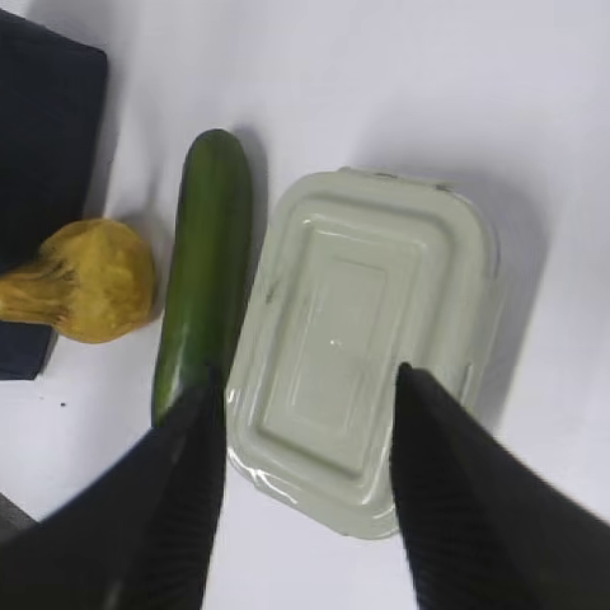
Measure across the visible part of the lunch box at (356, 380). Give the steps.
Actual span ≈ 14.4 cm
Opposite edges: (320, 522), (408, 178)
Span in pixels = √((408 - 320)² + (522 - 178)²) = 355 px
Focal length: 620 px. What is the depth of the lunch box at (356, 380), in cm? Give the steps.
Distance from the camera = focal length × actual span / span in pixels = 620 × 14.4 / 355 = 25.1 cm
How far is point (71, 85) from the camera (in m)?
0.399
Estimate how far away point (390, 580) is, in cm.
29.8
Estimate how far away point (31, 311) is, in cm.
33.7
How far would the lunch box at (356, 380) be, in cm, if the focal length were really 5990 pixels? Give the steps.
Distance from the camera = focal length × actual span / span in pixels = 5990 × 14.4 / 355 = 243.0 cm
